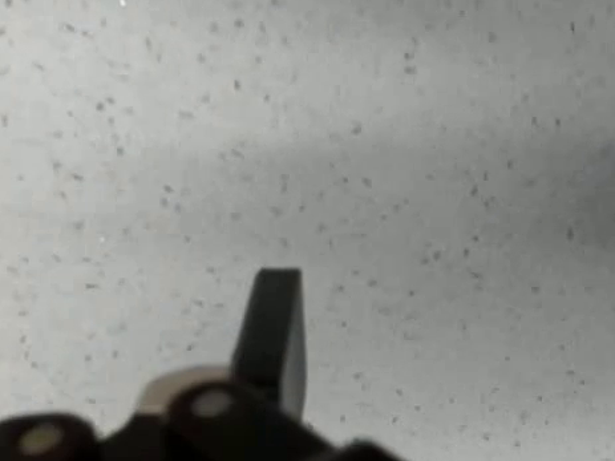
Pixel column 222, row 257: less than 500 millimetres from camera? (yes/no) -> Yes.
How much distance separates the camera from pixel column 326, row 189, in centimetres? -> 29.1 centimetres.
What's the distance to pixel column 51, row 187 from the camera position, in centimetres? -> 28.8 centimetres.
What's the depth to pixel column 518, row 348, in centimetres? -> 32.2 centimetres.
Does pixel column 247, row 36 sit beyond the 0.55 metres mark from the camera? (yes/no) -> No.
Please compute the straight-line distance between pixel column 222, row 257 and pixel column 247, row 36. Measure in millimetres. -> 71 millimetres.
